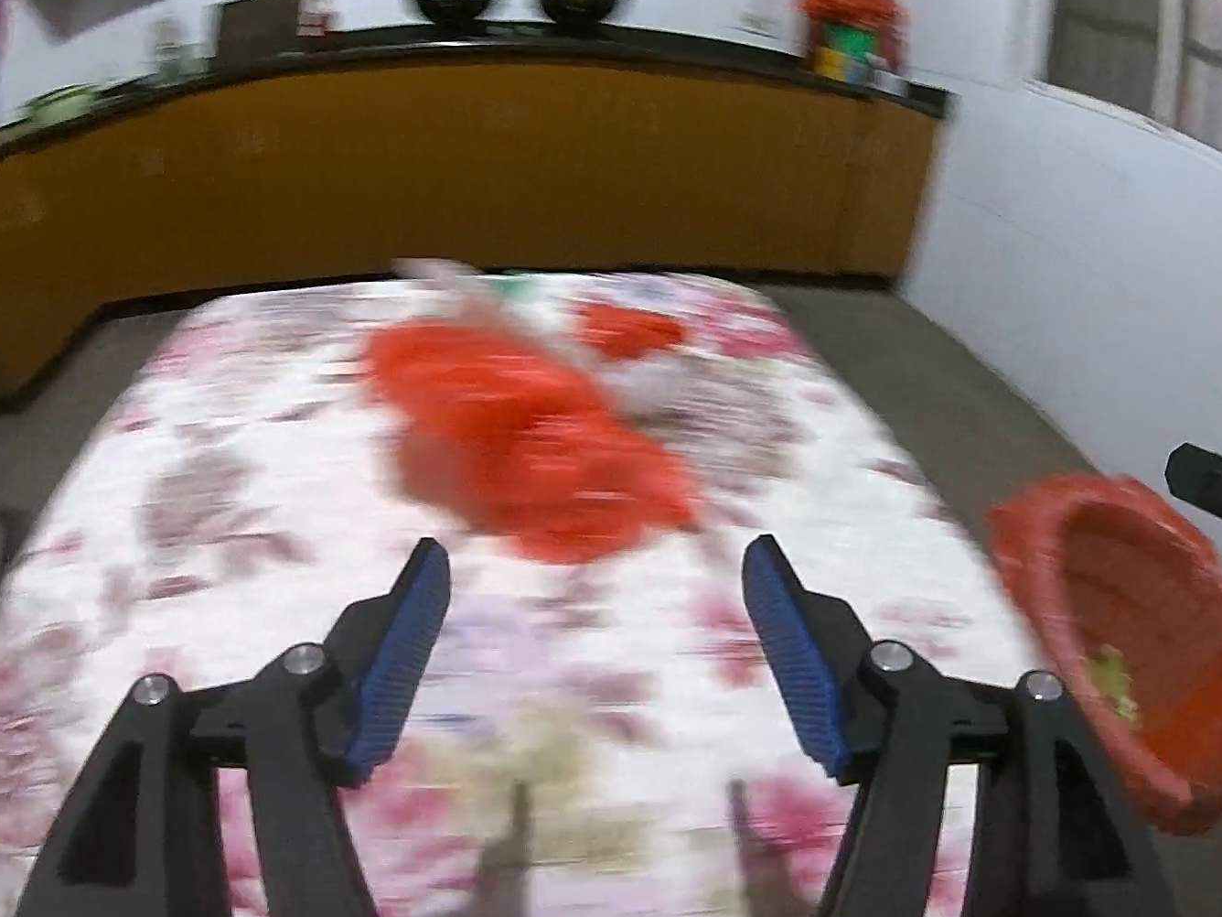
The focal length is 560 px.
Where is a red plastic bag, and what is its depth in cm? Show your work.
Position in the image: (512, 437)
Edge pixels: (372, 366), (673, 526)
Size in pixels = sqrt((673 - 372)^2 + (526 - 366)^2) = 341 px
Actual size: about 16.2 cm
Distance = focal length * actual size / size in pixels = 560 * 16.2 / 341 = 26.6 cm
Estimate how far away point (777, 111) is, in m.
1.509
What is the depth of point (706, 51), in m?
1.814
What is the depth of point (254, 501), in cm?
25.5
